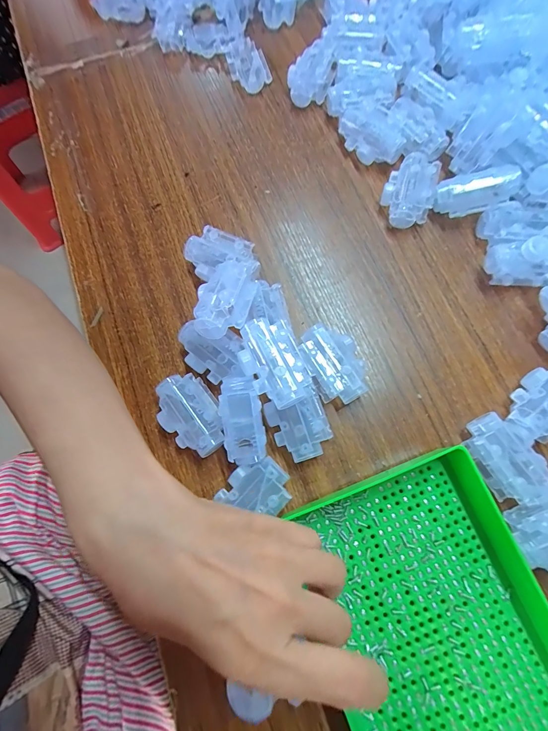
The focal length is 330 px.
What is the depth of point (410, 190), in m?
0.309
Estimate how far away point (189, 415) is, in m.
0.262
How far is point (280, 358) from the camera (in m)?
0.240
